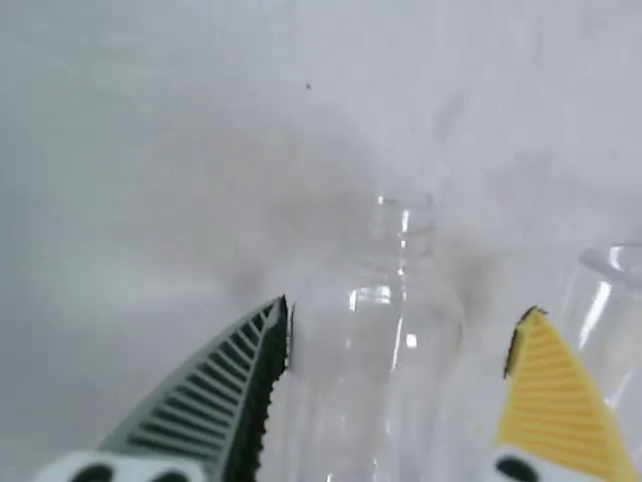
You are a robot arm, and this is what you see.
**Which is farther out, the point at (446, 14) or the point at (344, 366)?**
the point at (344, 366)

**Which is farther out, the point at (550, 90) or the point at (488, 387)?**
the point at (488, 387)

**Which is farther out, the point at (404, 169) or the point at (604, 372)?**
the point at (604, 372)

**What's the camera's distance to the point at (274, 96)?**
11.1 cm

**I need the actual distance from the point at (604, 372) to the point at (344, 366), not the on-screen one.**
7.9 cm

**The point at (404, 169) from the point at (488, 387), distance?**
7.3 cm

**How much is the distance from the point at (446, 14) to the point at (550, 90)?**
3.1 cm

